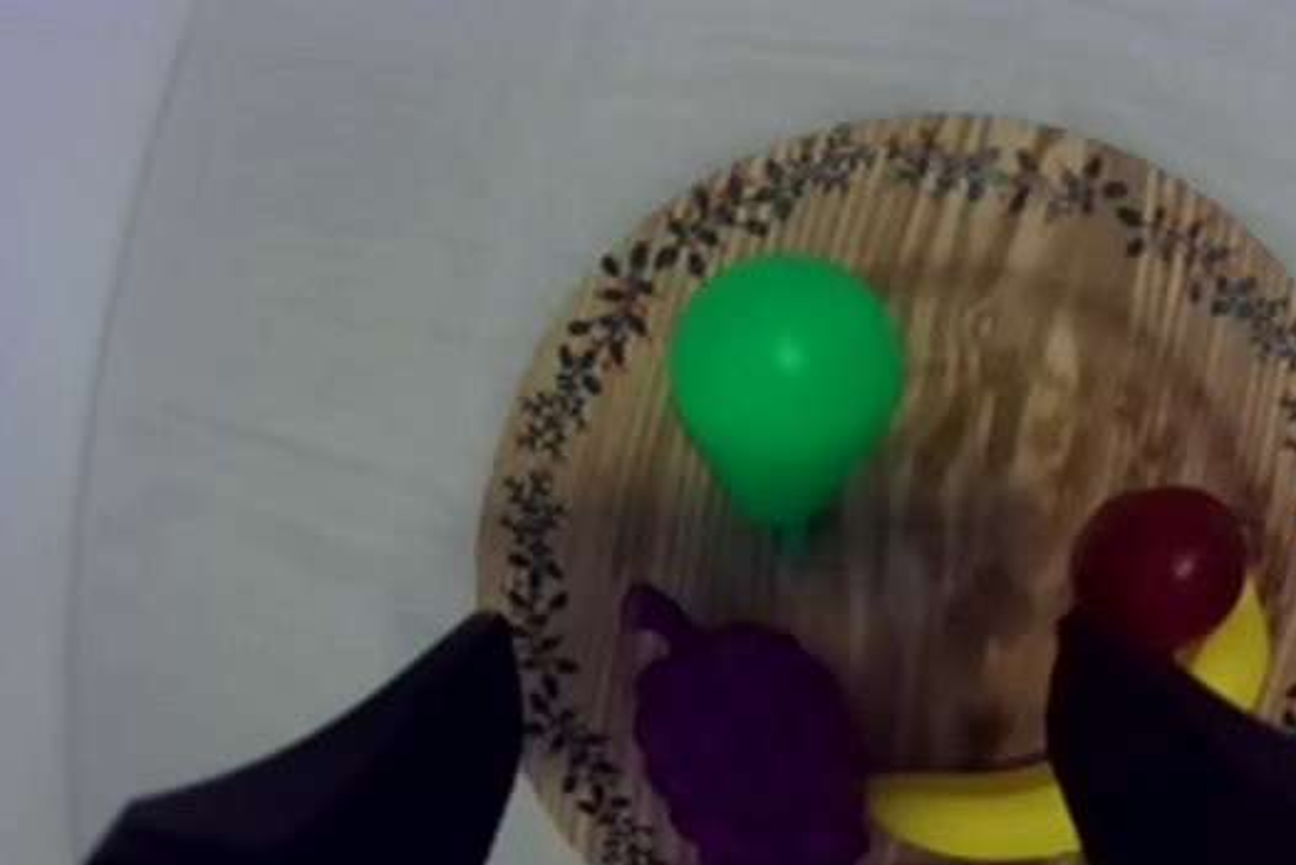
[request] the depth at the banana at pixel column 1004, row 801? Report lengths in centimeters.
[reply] 30 centimeters
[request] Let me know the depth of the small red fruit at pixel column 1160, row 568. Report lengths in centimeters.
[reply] 28 centimeters
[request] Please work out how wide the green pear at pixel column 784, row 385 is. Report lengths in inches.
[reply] 3 inches
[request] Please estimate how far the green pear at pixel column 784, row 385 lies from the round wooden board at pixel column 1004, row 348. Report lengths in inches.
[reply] 4 inches
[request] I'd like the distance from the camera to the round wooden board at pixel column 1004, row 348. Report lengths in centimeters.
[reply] 32 centimeters
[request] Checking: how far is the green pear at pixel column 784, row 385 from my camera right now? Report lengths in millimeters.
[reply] 274 millimeters
